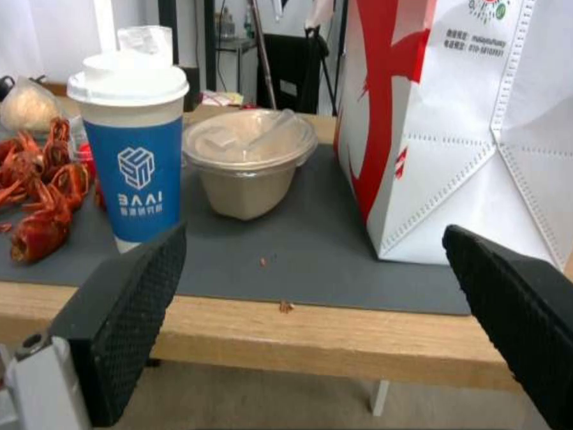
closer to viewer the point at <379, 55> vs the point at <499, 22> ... point at <499, 22>
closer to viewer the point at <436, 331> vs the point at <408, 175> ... point at <436, 331>
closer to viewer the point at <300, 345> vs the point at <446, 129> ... point at <300, 345>
